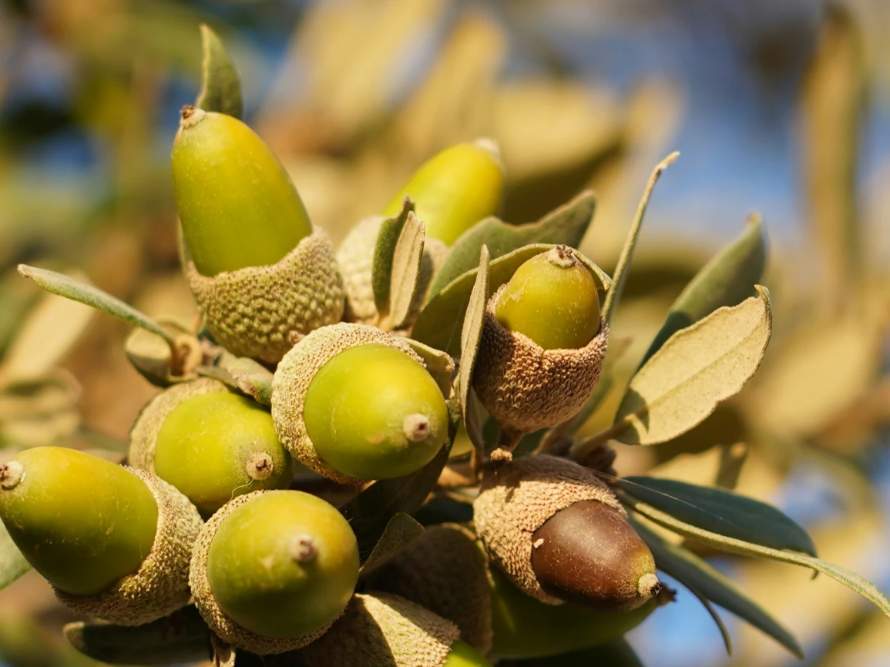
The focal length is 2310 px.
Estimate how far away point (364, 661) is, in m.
0.258
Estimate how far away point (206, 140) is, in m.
0.273
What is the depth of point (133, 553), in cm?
25.1
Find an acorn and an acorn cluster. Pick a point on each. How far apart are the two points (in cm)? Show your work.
Acorn: pixel (248, 239), depth ≈ 27.1 cm
Acorn cluster: pixel (361, 469), depth ≈ 25.0 cm
Difference in the image plane ≈ 3.1 cm
Depth difference = 27.1 − 25.0 = 2.1 cm
Distance = √(difference in the image plane² + depth difference²) = √(3.1² + 2.1²) = 3.7 cm
